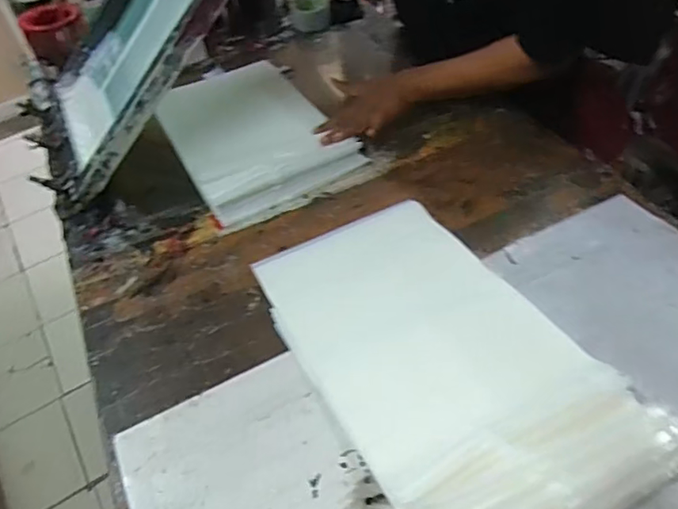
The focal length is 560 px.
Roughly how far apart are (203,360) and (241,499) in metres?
0.180

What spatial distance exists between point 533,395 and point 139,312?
18.69 inches

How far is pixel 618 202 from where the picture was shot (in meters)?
0.757

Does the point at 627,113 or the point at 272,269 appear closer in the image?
the point at 272,269

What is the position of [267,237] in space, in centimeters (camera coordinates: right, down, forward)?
(-10.2, -2.4, 79.5)

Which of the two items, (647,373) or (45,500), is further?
(45,500)

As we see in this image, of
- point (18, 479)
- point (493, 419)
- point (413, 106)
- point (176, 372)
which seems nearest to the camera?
point (493, 419)

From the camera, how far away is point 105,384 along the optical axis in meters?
0.645

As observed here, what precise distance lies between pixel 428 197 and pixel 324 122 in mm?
255

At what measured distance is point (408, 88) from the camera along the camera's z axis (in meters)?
0.973

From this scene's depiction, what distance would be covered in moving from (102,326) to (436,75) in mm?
660

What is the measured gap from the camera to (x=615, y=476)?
450 mm

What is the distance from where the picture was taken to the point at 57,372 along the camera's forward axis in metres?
1.699

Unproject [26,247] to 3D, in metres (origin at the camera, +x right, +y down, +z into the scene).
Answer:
(-1.203, -0.026, 2.148)

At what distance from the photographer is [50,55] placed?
42.21 inches

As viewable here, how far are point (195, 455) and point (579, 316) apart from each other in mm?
440

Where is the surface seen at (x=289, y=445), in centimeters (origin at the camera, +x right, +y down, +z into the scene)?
(-4.9, 19.0, 55.7)

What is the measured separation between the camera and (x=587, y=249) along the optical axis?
0.694m

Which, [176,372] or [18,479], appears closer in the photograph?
[176,372]

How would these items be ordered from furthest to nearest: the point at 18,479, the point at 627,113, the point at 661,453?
the point at 18,479, the point at 627,113, the point at 661,453

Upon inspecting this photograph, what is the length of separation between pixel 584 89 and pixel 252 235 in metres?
0.879

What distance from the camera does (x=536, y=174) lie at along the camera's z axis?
840mm

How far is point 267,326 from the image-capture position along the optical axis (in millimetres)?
681
